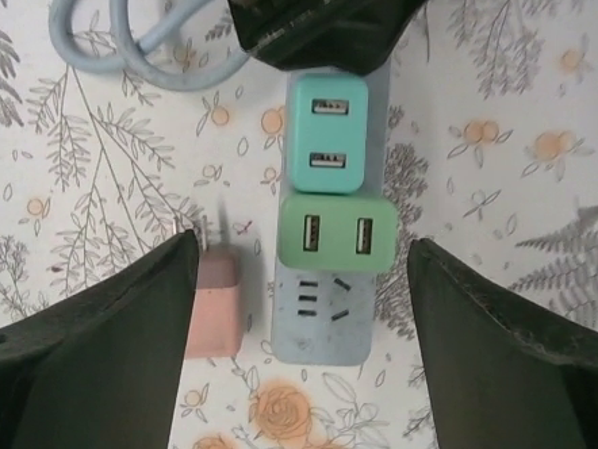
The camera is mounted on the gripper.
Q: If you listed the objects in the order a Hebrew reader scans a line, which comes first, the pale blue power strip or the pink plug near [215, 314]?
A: The pale blue power strip.
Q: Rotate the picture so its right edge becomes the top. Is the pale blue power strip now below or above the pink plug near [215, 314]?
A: Above.
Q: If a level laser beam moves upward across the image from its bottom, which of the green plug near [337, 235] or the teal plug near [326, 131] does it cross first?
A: The green plug.
